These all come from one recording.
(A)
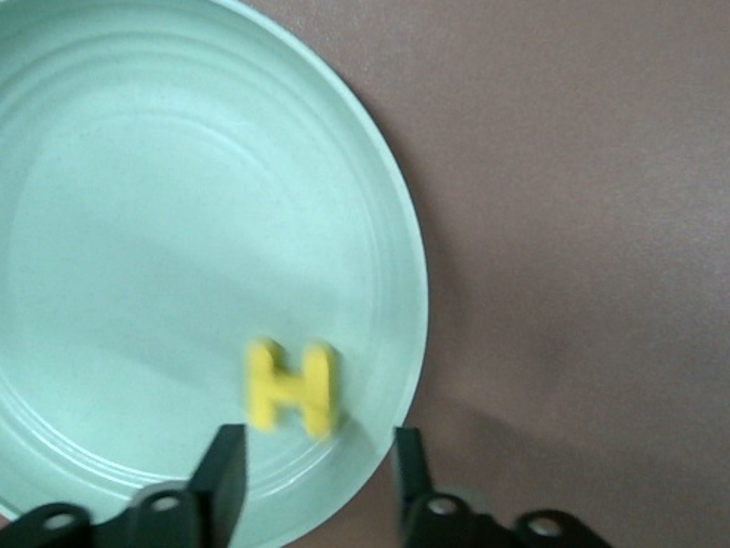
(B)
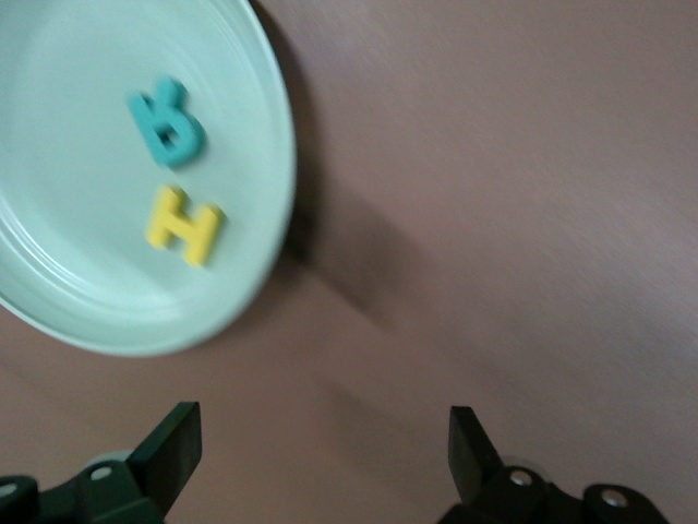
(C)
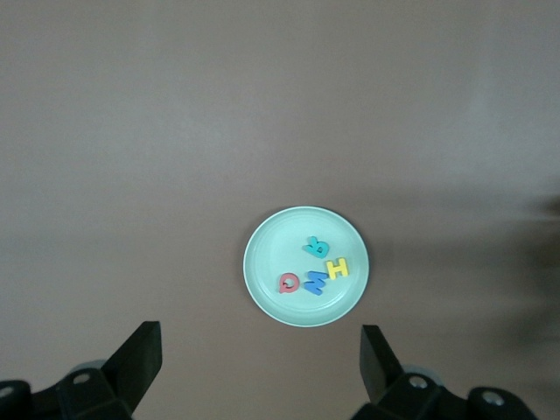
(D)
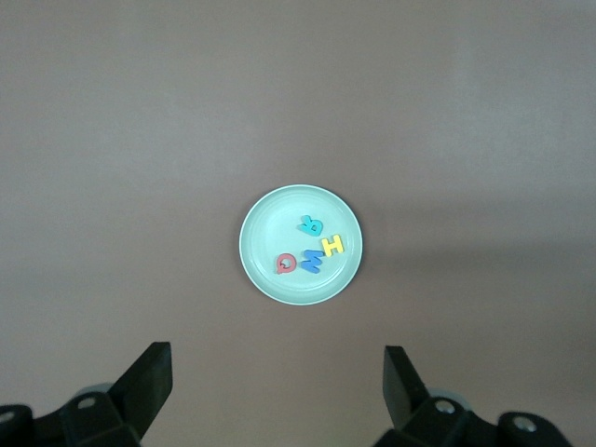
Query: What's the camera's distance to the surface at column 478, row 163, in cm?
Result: 58.8 centimetres
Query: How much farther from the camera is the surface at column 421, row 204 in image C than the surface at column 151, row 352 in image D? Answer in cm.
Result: 40.6 centimetres
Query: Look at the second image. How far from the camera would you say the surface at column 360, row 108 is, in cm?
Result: 18.4 centimetres
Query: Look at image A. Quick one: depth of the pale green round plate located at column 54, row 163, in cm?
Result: 20.2 centimetres
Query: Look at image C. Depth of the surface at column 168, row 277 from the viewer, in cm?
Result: 58.0 centimetres
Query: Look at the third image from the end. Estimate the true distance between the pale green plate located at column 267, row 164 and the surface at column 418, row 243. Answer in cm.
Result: 7.7 centimetres
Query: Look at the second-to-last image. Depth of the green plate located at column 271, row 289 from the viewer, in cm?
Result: 56.9 centimetres
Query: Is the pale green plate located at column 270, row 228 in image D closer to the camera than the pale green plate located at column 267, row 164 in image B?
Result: No
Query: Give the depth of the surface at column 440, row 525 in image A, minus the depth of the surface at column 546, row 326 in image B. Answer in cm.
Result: -8.6 centimetres
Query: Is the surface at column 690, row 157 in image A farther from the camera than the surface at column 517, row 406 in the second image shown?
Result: No
